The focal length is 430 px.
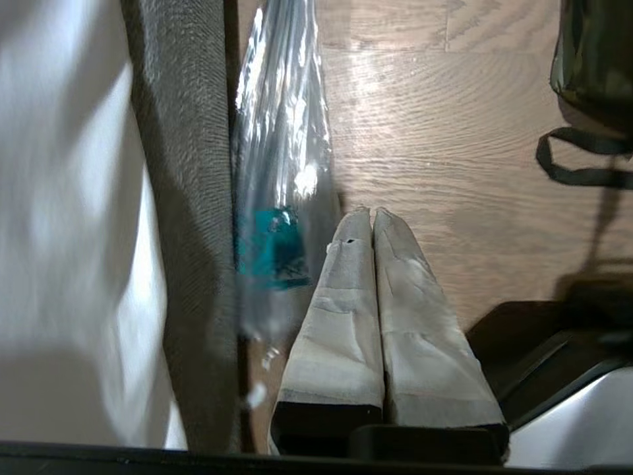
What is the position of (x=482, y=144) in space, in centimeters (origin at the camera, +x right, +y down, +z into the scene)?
(22.0, -12.4, 56.2)

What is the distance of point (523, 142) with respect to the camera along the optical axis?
1.831 ft

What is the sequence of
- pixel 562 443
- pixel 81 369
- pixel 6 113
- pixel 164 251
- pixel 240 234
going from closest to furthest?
pixel 6 113, pixel 81 369, pixel 164 251, pixel 562 443, pixel 240 234

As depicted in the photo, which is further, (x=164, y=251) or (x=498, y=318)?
(x=498, y=318)

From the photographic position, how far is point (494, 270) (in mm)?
594

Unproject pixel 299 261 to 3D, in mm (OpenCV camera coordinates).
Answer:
(-21, 28, 501)

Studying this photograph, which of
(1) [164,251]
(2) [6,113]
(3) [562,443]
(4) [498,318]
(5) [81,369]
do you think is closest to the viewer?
(2) [6,113]

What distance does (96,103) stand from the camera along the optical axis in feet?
0.69

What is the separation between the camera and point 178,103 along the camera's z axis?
31.3cm

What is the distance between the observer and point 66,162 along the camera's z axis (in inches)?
7.49

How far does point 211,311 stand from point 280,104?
0.864 ft

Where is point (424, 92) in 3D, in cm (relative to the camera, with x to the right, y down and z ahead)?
(14.1, -18.9, 55.6)

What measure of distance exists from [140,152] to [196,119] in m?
0.11

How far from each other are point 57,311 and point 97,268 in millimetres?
30

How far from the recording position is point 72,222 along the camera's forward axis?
7.59 inches

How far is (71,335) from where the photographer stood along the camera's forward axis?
19.6 centimetres

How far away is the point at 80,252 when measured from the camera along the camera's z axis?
0.20 metres

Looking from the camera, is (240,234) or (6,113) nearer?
(6,113)

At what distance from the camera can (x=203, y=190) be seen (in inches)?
14.82

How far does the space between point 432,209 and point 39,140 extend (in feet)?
1.60

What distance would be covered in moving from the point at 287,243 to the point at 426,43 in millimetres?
311

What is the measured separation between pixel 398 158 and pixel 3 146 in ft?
1.56

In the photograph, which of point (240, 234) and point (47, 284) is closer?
point (47, 284)
